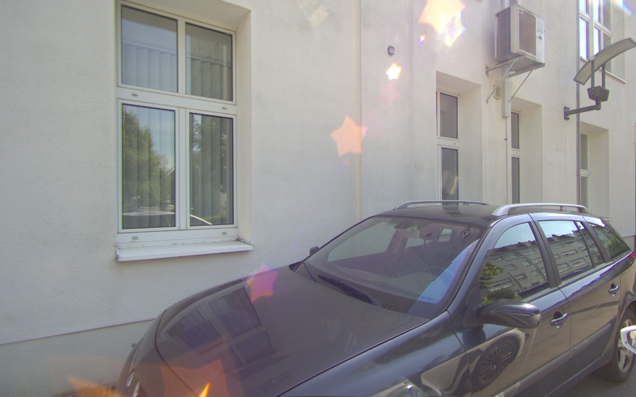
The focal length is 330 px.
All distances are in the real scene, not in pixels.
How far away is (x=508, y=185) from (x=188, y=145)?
6386 millimetres

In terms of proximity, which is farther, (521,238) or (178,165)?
(178,165)

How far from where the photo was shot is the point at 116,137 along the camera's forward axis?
3298mm

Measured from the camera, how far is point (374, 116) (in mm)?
3988

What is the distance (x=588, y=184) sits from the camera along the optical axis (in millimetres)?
8924

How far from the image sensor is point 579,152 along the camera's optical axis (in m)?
9.17

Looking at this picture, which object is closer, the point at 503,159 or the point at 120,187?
the point at 120,187

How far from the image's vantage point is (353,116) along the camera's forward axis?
3.91 meters

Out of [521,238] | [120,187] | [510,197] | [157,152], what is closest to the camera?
[521,238]

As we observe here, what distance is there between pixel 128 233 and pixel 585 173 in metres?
10.9

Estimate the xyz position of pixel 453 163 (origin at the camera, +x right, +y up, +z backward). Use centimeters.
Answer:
(231, 62, -564)

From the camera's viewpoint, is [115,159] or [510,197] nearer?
[115,159]

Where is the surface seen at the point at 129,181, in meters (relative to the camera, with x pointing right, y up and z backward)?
(-1.95, 0.20, -3.33)

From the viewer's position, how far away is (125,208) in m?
3.42

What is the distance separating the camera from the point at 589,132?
893cm

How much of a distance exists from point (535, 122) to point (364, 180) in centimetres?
475

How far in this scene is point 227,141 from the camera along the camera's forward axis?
346cm

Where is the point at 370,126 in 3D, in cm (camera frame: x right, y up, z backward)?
(60, 86, -392)

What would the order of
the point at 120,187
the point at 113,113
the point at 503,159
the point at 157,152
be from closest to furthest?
the point at 113,113
the point at 120,187
the point at 157,152
the point at 503,159

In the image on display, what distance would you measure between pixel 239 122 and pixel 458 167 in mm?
3948

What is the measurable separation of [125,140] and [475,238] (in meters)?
3.45

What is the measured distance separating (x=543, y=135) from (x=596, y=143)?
372 cm

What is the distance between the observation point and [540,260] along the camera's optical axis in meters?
3.11
